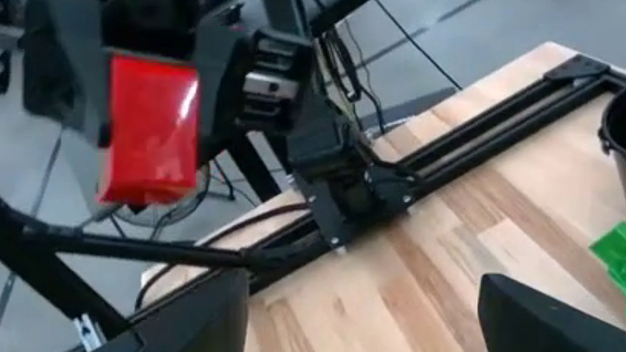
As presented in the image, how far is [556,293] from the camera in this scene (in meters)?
0.48

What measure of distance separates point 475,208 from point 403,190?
0.308ft

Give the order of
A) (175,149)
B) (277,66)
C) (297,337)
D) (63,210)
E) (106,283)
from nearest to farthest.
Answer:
1. (175,149)
2. (277,66)
3. (297,337)
4. (106,283)
5. (63,210)

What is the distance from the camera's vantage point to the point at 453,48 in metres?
2.75

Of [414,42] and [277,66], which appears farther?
[414,42]

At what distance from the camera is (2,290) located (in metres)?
2.88

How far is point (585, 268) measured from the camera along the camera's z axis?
0.48 meters

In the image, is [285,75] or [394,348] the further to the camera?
[394,348]

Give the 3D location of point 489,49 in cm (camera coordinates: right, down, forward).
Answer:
(91.3, -65.1, 259.6)

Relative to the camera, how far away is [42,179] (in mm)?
3679

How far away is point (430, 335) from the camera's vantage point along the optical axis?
501mm

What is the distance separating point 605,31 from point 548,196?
211.7 centimetres

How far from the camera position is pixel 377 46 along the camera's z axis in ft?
10.40

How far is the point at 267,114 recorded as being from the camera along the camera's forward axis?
29.2 cm

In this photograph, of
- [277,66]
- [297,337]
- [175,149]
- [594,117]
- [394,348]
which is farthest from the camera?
[594,117]

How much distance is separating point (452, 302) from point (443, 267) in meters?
0.05

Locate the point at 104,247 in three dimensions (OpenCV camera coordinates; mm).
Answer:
(-239, 82, 570)

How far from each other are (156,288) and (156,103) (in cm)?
61.4

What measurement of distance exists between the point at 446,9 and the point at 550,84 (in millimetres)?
2647

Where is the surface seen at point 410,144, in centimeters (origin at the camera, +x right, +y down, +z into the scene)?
(15.1, -4.8, 76.6)

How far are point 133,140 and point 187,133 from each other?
0.065 ft

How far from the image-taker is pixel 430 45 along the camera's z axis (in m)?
2.89

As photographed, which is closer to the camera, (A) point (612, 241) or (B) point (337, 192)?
(A) point (612, 241)
